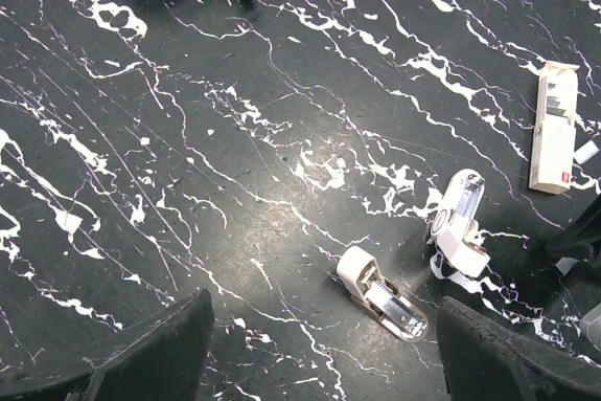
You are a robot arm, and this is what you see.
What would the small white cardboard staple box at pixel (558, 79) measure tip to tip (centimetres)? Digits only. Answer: 11.2
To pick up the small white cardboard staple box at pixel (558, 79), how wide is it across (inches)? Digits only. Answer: 1.3
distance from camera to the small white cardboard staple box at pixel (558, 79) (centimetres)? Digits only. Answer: 35.3
